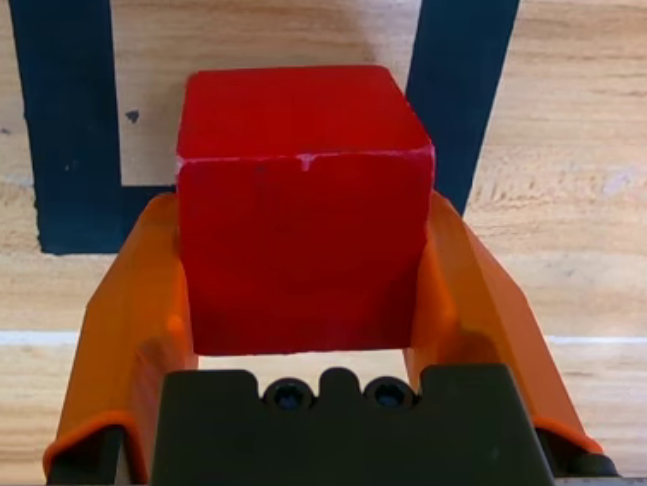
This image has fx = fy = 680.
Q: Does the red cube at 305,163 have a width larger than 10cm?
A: no
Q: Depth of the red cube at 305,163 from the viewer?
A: I'd estimate 10.5cm.
